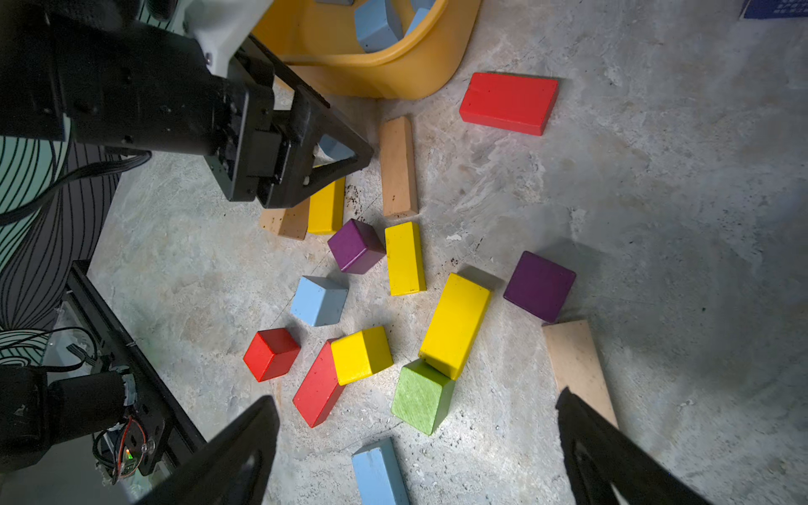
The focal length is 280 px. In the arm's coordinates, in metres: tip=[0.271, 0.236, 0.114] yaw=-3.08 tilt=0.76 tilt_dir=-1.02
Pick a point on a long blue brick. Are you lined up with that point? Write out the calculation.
Long blue brick: pixel (378, 474)
Going straight down, the gripper lands at: (478, 358)
Error right in the picture ≈ -0.070 m
Error up in the picture ≈ -0.077 m
Picture right, in the arm's axes = (cos(yaw), sin(yaw)) = (cos(-3.08), sin(-3.08)) = (-0.998, -0.062)
Picture up, in the arm's axes = (-sin(yaw), cos(yaw)) = (0.062, -0.998)
Move = error right × picture right + error up × picture up = -0.070 × (-0.998, -0.062) + (-0.077) × (0.062, -0.998) = (0.065, 0.081) m
New position = tip + move = (0.271, 0.236) + (0.065, 0.081) = (0.336, 0.317) m
Length of the move = √(0.065² + 0.081²) = 0.104 m
Lined up (within 0.02 m)? 0.104 ≥ 0.02, so no
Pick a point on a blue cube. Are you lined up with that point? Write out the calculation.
Blue cube: pixel (318, 301)
Going straight down, the gripper lands at: (478, 358)
Error right in the picture ≈ -0.116 m
Error up in the picture ≈ 0.035 m
Picture right, in the arm's axes = (cos(yaw), sin(yaw)) = (cos(-3.08), sin(-3.08)) = (-0.998, -0.062)
Picture up, in the arm's axes = (-sin(yaw), cos(yaw)) = (0.062, -0.998)
Move = error right × picture right + error up × picture up = -0.116 × (-0.998, -0.062) + 0.035 × (0.062, -0.998) = (0.118, -0.028) m
New position = tip + move = (0.271, 0.236) + (0.118, -0.028) = (0.389, 0.208) m
Length of the move = √(0.118² + (-0.028)²) = 0.121 m
Lined up (within 0.02 m)? 0.121 ≥ 0.02, so no
